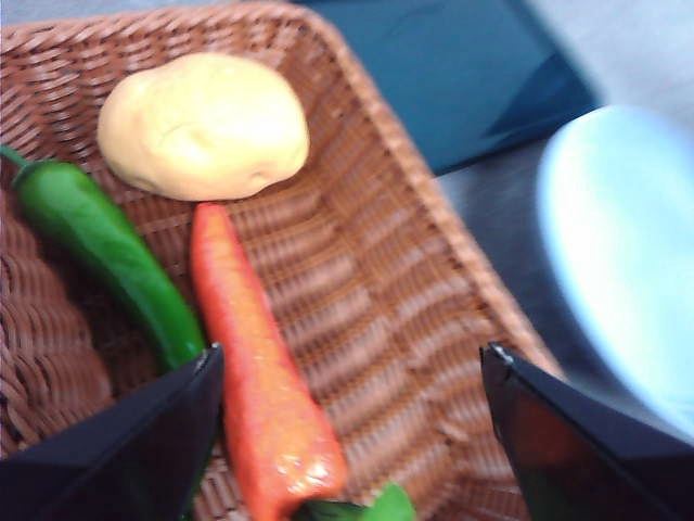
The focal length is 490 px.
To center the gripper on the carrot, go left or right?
left
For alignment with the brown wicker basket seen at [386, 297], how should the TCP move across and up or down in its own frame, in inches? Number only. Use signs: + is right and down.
(+0.6, +1.5)
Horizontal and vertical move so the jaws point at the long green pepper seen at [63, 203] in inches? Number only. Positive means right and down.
(-4.8, -0.8)
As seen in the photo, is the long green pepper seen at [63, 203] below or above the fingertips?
above
